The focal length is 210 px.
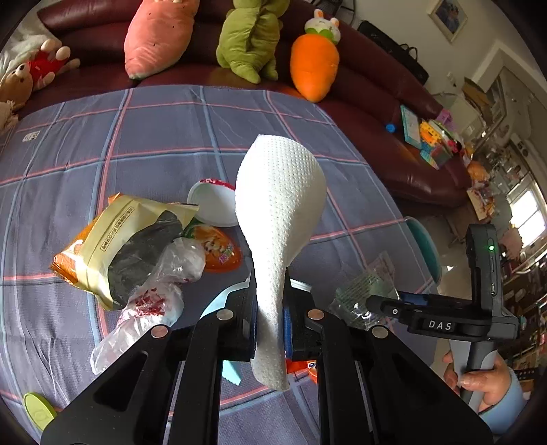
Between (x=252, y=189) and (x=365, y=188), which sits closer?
(x=252, y=189)

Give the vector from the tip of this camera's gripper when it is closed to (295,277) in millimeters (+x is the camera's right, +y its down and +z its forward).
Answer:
(34, 29, 110)

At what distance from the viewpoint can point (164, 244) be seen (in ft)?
0.51

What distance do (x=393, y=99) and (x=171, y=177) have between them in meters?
1.50

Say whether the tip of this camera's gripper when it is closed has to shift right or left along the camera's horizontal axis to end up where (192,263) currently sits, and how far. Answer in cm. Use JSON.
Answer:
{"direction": "left", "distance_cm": 6.1}

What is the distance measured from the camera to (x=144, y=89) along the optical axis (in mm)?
336

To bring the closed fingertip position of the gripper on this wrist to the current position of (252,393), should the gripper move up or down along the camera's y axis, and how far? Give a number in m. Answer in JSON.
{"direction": "down", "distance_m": 0.129}

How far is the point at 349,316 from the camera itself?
0.21 metres

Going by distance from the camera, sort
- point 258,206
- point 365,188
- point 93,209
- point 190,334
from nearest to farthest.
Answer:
point 190,334 → point 258,206 → point 93,209 → point 365,188

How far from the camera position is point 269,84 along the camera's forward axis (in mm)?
677

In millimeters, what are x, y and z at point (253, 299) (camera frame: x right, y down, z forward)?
(-6, 33, 87)

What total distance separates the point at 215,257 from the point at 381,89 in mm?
1428

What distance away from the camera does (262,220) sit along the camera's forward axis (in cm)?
10.6

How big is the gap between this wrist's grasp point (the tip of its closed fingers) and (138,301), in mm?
102

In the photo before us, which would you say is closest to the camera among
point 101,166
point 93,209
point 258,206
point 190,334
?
point 190,334

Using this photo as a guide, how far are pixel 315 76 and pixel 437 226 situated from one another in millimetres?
1867

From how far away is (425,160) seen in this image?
42.37 inches

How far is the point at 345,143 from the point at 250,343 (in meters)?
0.53

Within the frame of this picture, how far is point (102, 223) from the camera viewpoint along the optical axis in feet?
0.42

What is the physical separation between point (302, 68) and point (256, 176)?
0.88 meters

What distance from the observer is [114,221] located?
0.441 ft

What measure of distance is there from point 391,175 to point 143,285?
88.3 cm

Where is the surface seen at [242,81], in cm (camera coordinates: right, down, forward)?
(-8.7, -48.5, 60.7)

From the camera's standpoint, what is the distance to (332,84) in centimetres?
87.9

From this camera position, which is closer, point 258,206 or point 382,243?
point 258,206

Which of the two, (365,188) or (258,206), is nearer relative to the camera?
(258,206)

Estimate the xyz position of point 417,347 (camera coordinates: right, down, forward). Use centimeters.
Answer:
(25.2, 20.9, 24.0)
